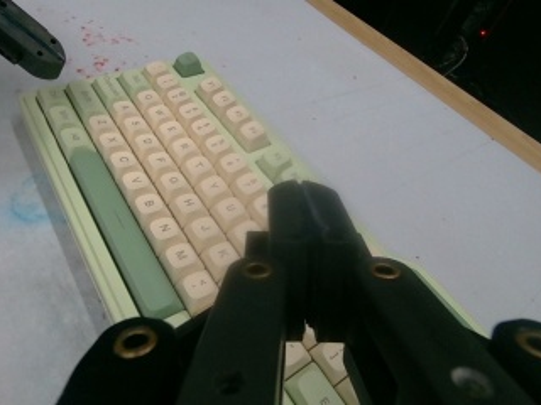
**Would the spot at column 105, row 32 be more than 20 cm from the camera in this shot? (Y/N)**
Y

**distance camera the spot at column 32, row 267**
approx. 19.5 cm

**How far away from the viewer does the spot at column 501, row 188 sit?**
approx. 32.7 cm

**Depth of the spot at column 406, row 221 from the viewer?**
approx. 27.5 cm

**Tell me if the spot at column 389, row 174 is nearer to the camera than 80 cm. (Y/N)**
Y

